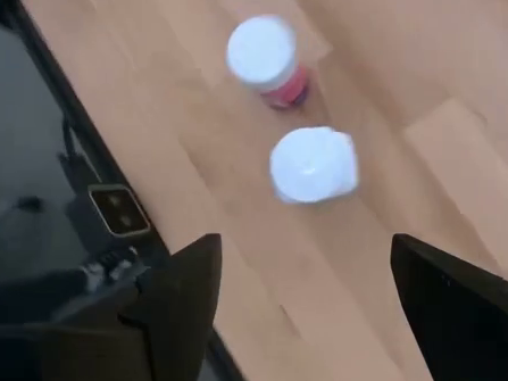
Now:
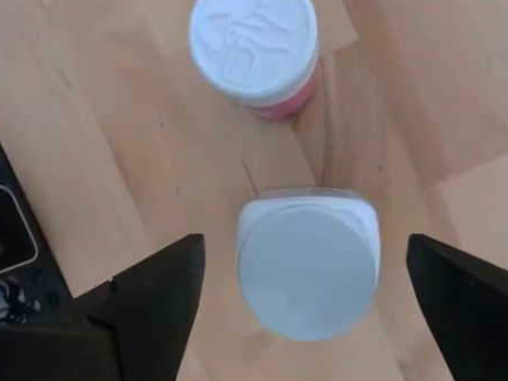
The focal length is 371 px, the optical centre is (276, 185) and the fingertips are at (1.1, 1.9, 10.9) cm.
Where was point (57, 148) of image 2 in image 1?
[151, 156]
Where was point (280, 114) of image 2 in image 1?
[286, 100]
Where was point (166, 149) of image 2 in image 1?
[221, 144]
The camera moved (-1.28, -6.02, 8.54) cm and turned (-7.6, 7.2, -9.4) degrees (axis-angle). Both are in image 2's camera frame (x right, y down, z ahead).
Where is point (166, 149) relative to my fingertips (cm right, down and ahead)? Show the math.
Match in image 1: (221, 144)
Lens distortion: small
Corrected for the turn = (221, 144) rotated by (7.6, -7.2, 9.4) degrees = (182, 79)
Parallax in y = 79 - 149 = -70 px
Pixels from centre = 79 - 185 = -106 px
Depth = (focal length * move down - pixels from centre * move ahead) / parallax = (371 * (-6.02) - (-106) * 8.54) / (-70) = (-2233.42 - (-905.24)) / (-70) = -1328.18 / (-70) = 19.0 cm
Right of the camera = (x - centre x) * depth / focal length = (166 - 276) * 19.0 / 371 = -5.6 cm
Down from the camera = (y - centre y) * depth / focal length = (149 - 185) * 19.0 / 371 = -1.8 cm
Offset = (right, down, depth) - fingertips = (-5.6, -1.8, 19.0) - (1.1, 1.9, 10.9) = (-6.7, -3.7, 8.1) cm
Between the fingers? no
